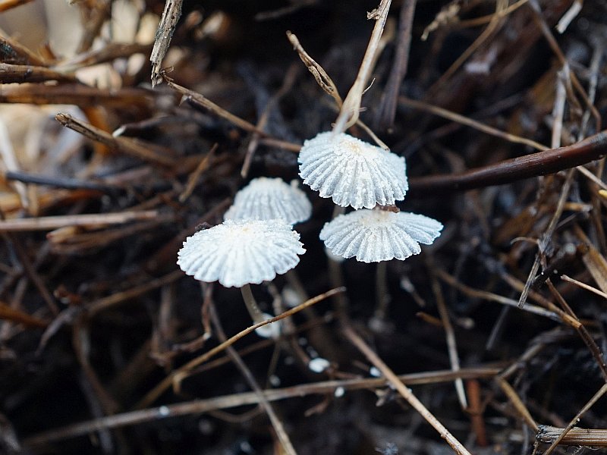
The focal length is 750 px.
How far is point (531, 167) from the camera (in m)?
0.089
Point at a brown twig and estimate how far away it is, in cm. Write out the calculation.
Location: (248, 398)
Opposite edges: (24, 444), (495, 368)
Size in the image = sqrt((495 - 24)**2 + (444 - 368)**2) = 477 px
Physical size ~ 6.8 cm
Depth = focal length * physical size / size in the image = 750 * 6.8 / 477 = 10.7 cm
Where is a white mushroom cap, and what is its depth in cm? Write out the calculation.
Location: (240, 252)
Opposite edges: (177, 261), (303, 246)
Size in the image = sqrt((303 - 177)**2 + (261 - 246)**2) = 127 px
Physical size ~ 1.4 cm
Depth = focal length * physical size / size in the image = 750 * 1.4 / 127 = 8.3 cm
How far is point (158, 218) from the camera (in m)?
0.109
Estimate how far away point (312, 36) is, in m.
0.120
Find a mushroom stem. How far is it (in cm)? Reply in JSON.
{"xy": [382, 290], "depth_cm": 11.0}
